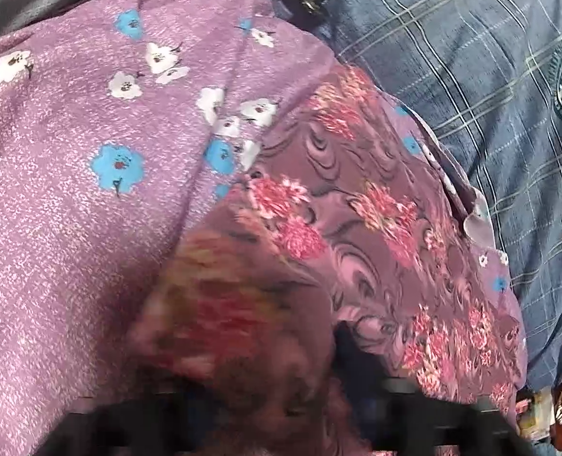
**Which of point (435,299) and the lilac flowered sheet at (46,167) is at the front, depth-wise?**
the lilac flowered sheet at (46,167)

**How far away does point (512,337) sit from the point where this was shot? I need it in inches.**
12.8 in

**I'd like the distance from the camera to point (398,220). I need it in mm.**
168 mm

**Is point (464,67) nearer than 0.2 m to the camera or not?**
no

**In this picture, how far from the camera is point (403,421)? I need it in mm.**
61 mm

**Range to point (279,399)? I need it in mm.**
84 mm

